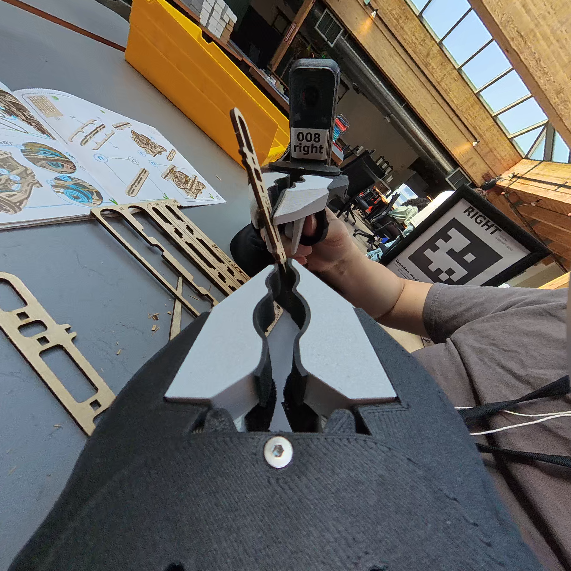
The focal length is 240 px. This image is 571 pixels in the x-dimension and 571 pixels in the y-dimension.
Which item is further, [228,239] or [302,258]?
[228,239]

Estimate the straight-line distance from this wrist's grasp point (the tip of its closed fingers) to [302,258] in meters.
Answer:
0.105

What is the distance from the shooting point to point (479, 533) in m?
0.040

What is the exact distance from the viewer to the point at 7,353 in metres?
0.109

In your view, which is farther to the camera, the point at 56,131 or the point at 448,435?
the point at 56,131

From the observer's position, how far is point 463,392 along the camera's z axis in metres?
0.262

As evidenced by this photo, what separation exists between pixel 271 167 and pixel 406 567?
254 millimetres

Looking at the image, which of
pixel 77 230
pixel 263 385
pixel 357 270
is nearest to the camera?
pixel 263 385

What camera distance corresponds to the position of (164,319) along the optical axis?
0.169 metres

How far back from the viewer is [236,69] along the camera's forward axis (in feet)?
1.768

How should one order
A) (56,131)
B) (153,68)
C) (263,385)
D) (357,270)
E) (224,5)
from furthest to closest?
(224,5) > (153,68) > (357,270) > (56,131) > (263,385)

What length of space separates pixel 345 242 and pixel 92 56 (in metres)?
0.446

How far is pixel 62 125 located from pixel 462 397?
46.9 cm

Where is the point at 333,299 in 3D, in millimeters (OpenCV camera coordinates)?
(20, 6, 101)

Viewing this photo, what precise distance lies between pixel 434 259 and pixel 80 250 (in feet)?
2.490

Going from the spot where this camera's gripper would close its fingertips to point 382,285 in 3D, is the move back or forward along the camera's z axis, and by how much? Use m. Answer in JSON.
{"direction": "forward", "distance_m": 0.218}

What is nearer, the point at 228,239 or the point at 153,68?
the point at 228,239

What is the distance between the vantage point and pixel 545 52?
282.8cm

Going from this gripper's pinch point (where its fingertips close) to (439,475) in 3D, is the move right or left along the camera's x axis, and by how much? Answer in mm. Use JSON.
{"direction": "right", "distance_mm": 33}

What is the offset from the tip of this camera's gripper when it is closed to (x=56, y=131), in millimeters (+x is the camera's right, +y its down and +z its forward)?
(-197, -119, 53)

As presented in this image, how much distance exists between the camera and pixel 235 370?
0.072m

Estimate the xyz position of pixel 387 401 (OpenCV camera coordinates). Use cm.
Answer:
(2.7, 3.1, 6.4)

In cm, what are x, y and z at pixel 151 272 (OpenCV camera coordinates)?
(-10.0, -1.0, 17.9)

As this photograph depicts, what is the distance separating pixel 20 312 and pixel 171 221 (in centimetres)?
13.2

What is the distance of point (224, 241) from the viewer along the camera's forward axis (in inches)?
10.84

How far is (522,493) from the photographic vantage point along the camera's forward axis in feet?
0.637

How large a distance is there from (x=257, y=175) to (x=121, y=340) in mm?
125
